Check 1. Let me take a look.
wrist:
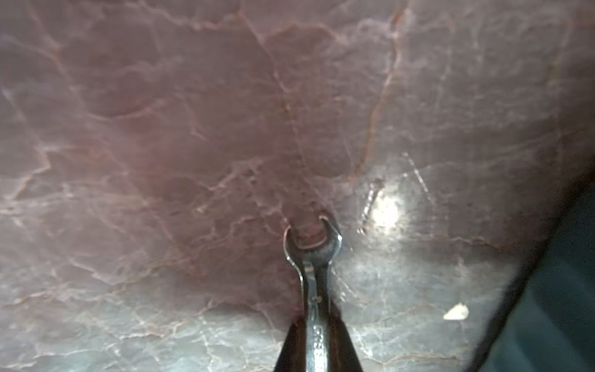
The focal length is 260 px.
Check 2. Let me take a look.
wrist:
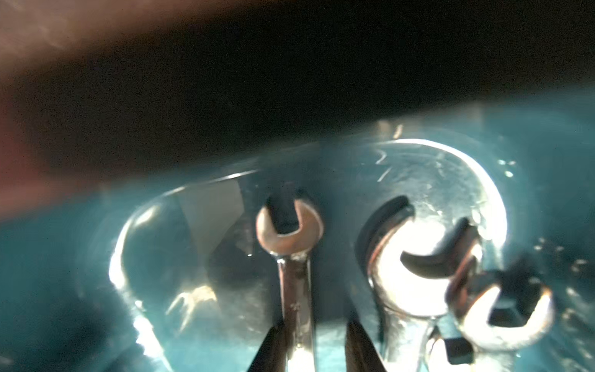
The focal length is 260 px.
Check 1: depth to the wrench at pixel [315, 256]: 7.9cm
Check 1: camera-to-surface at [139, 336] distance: 9.7cm
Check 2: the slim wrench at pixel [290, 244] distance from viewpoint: 7.8cm
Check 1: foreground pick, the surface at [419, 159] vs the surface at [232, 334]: the surface at [419, 159]
